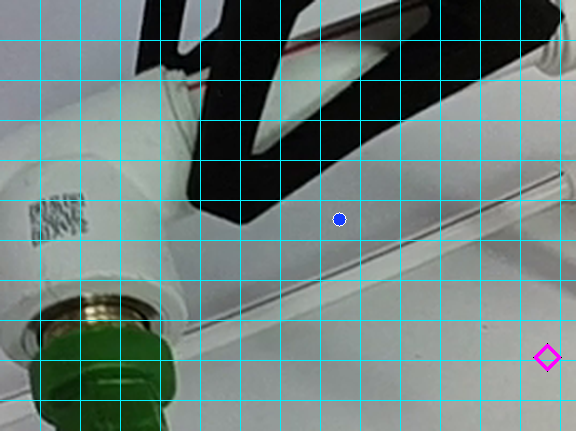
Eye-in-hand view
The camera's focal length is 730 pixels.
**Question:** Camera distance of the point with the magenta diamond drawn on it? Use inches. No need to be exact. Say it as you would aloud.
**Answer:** Twenty inches

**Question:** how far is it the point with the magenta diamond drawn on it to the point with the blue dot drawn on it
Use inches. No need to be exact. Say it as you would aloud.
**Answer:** Eight inches

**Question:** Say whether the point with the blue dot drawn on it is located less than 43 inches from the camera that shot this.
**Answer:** Yes

